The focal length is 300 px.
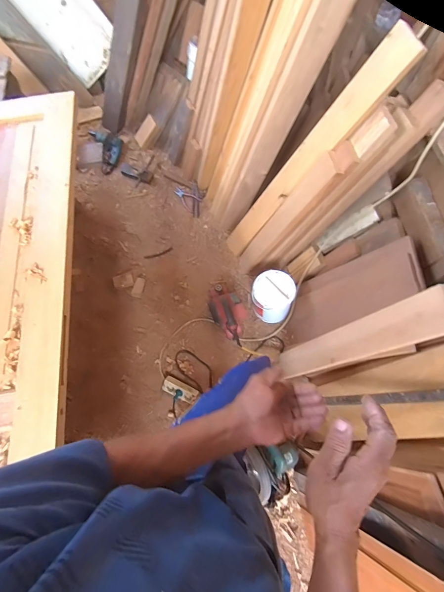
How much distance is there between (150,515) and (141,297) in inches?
48.93

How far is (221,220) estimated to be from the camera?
1.59 metres

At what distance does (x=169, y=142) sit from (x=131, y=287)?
2.947 feet

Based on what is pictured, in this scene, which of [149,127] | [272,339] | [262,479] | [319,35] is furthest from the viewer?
[149,127]

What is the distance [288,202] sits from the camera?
1.16m

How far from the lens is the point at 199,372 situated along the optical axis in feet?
4.45

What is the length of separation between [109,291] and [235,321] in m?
0.66

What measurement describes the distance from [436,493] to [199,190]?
1595 mm

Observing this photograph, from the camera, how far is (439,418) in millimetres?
732

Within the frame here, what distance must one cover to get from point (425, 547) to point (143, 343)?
1156 millimetres

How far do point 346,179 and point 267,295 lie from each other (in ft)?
1.78

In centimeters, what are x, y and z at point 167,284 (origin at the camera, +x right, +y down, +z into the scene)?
(-27.2, -5.8, 150.5)

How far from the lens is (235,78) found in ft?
3.92

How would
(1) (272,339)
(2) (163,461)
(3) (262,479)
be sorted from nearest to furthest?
(2) (163,461)
(3) (262,479)
(1) (272,339)

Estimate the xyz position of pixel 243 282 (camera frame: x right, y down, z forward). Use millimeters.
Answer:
(106, -69, 1514)

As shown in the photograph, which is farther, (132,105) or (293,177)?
(132,105)

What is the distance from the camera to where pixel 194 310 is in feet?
4.79

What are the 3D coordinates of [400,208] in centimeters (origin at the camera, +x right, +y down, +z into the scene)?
(67.7, -33.2, 113.3)

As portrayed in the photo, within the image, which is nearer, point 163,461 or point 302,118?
point 163,461

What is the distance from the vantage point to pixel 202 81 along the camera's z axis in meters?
1.38

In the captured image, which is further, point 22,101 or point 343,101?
point 22,101

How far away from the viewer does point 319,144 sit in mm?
989

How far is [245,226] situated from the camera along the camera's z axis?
1.45 m
